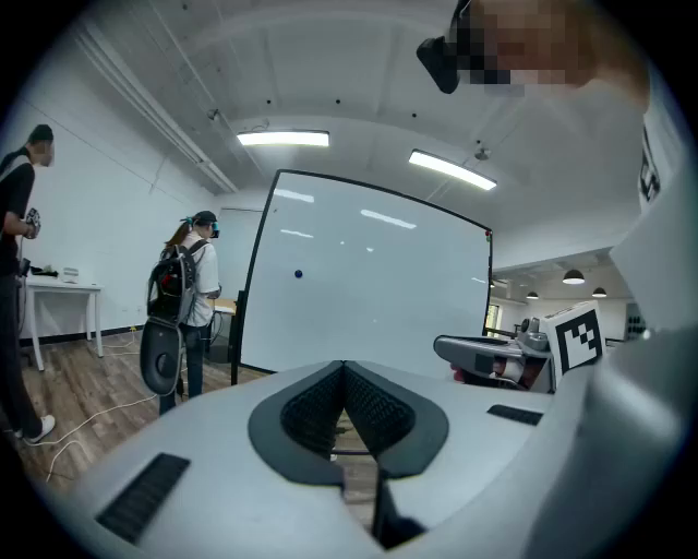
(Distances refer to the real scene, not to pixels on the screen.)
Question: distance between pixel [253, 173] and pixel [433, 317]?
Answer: They're about 377.9 cm apart.

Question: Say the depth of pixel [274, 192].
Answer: Roughly 63.7 cm.

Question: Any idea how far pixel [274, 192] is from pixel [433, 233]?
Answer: About 74.7 cm, straight-line.

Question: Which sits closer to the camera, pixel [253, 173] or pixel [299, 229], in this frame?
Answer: It looks like pixel [299, 229] is nearer.

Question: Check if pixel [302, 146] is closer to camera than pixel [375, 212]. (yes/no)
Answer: no

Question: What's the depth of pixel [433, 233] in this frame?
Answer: Somewhere near 71.4 cm.

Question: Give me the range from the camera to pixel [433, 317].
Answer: It's roughly 68.8 cm from the lens.

